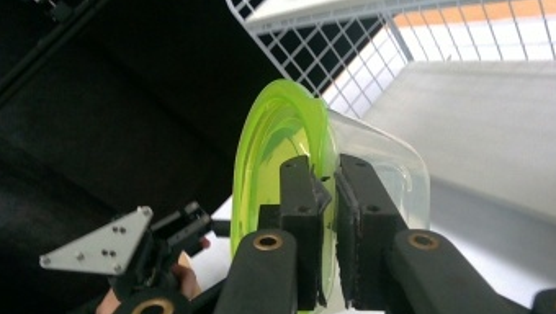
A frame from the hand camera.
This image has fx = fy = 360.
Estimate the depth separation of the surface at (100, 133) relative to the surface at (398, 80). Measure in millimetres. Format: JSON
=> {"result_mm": 685}
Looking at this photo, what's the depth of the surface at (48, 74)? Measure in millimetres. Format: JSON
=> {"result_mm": 1050}
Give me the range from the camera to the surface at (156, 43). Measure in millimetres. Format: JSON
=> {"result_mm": 1158}
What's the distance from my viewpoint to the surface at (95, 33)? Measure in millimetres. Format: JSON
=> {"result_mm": 1079}
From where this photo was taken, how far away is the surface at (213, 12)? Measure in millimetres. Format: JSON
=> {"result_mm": 1206}
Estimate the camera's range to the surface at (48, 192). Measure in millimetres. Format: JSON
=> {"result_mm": 1103}
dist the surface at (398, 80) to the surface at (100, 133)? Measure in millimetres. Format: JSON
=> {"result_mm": 993}
